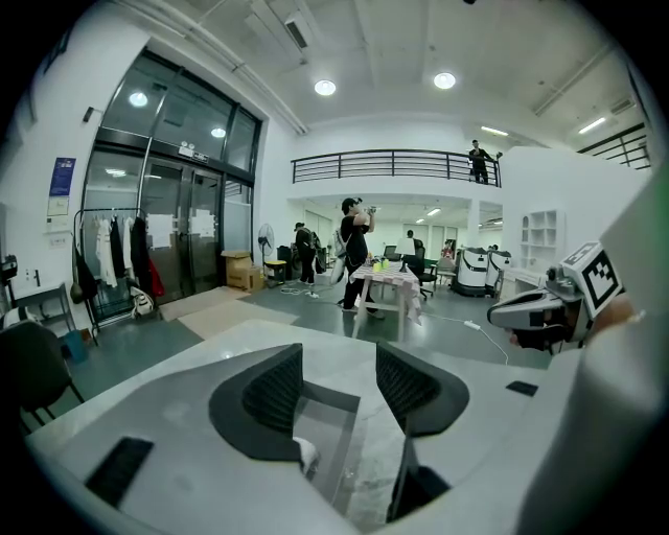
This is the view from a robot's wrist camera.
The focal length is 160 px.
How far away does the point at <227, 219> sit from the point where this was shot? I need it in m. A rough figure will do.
2.97 m.
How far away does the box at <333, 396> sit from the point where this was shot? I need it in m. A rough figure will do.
0.24 m.
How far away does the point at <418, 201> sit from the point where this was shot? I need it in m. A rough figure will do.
3.98 m.
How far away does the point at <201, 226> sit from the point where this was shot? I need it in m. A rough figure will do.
2.38 m.
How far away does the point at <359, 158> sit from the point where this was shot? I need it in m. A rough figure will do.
3.80 m.
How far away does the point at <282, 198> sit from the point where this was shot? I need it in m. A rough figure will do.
4.22 m.
